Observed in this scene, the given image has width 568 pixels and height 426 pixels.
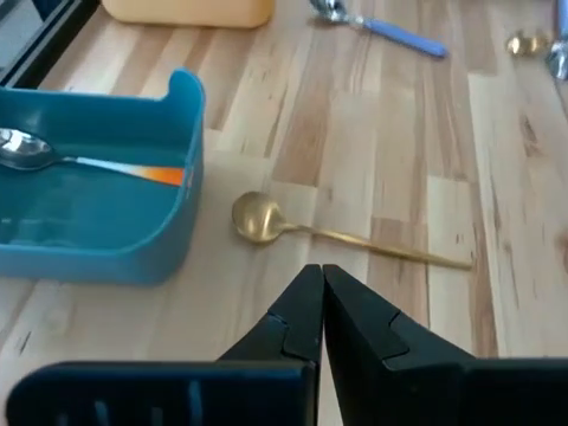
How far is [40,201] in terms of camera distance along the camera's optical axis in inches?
11.51

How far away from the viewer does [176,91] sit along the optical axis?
0.899 feet

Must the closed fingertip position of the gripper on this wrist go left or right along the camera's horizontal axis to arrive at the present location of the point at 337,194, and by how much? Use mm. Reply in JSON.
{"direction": "right", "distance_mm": 32}

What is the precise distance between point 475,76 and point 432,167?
13.8 centimetres

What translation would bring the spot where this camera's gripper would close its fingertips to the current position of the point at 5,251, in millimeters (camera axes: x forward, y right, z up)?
(82, -151, 1)

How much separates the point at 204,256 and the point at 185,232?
35mm

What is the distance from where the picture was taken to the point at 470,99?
0.370 meters

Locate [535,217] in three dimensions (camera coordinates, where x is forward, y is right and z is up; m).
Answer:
(0.301, 0.201, -0.003)

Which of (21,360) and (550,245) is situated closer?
(21,360)

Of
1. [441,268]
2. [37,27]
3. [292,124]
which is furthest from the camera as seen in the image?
[37,27]

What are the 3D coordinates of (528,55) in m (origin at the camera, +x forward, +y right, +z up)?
(0.409, 0.265, 0.171)

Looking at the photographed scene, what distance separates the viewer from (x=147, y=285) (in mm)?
258

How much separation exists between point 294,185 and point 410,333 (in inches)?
9.84

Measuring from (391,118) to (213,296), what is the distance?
0.742 ft

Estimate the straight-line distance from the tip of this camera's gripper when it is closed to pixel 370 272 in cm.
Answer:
17.3

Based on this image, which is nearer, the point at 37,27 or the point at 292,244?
the point at 292,244

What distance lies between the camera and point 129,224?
28.5 centimetres

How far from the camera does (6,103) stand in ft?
0.986

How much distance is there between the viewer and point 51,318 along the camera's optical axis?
9.85 inches

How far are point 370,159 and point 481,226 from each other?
10.3cm

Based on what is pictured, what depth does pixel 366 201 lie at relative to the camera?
305 mm

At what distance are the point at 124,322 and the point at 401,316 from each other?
224 millimetres

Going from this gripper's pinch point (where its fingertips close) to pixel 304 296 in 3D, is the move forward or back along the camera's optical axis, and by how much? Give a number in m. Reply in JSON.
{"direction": "back", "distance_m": 0.027}

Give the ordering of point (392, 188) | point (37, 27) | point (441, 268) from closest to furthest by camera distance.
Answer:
1. point (441, 268)
2. point (392, 188)
3. point (37, 27)

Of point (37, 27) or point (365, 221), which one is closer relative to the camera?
point (365, 221)

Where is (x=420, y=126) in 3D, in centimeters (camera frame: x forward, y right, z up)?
(35.0, 12.5, 8.0)

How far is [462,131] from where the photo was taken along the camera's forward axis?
0.347 m
